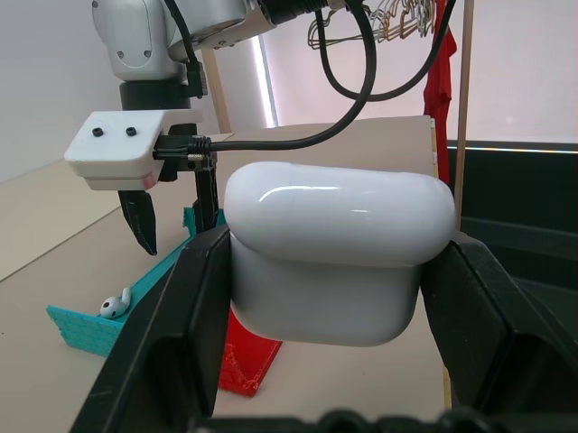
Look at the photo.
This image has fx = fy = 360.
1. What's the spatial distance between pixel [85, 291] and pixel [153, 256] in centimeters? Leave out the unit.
6.1
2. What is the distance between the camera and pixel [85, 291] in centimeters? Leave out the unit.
29.0
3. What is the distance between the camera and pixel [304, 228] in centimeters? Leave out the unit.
7.4
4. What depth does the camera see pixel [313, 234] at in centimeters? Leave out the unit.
7.5
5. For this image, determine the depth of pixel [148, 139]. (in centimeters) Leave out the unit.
20.4
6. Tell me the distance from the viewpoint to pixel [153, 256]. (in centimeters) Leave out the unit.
32.4
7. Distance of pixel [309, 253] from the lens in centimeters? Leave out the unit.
7.7
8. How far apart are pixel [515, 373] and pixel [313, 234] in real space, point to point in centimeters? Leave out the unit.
4.4
